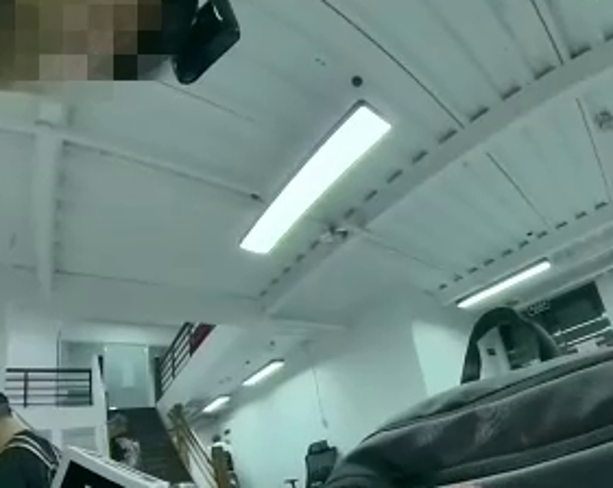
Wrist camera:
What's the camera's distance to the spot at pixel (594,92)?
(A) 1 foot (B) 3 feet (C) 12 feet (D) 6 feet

D

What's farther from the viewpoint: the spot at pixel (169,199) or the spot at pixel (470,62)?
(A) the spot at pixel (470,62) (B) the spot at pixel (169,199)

B

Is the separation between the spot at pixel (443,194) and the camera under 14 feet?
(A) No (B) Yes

B

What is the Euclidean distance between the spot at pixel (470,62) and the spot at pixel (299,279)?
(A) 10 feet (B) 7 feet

B

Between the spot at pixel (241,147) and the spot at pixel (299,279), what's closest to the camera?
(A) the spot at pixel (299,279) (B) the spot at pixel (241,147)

B

